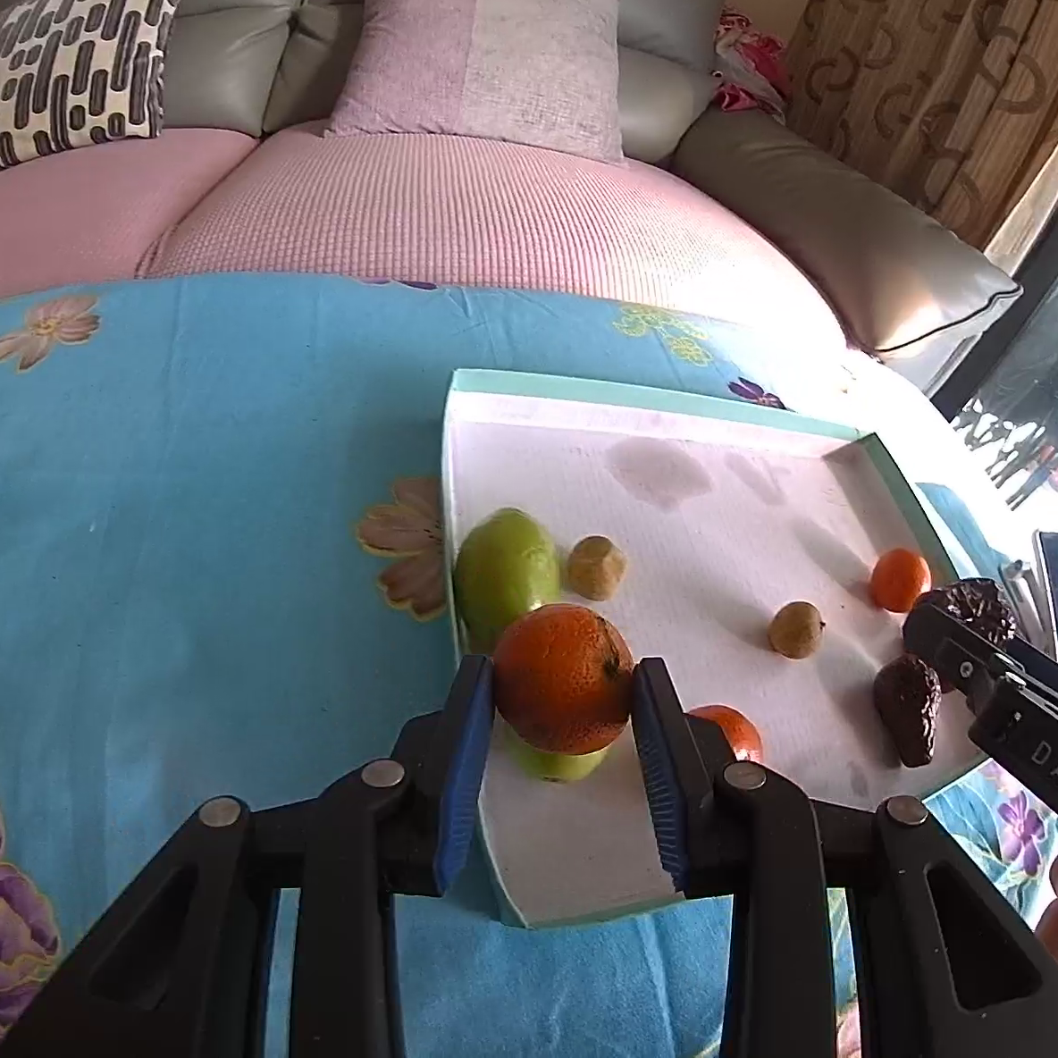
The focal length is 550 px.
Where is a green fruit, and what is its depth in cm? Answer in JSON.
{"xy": [504, 572], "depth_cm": 18.0}
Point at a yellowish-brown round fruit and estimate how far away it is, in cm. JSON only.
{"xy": [797, 628], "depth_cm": 21.9}
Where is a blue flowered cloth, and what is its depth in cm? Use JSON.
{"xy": [132, 527], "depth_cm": 17.9}
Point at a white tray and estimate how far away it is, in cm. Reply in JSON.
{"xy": [737, 511], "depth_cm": 28.2}
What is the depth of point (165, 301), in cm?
25.6
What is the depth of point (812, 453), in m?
0.337
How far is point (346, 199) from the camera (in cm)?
39.0
